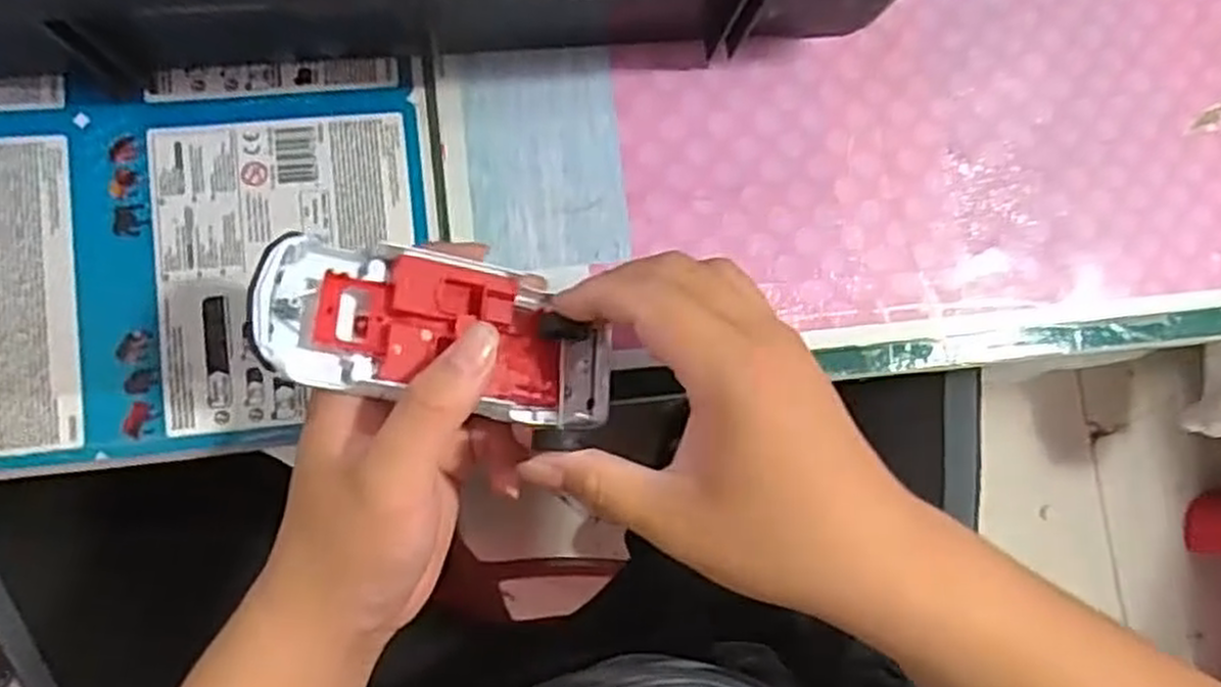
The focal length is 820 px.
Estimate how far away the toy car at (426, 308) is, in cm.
30.3
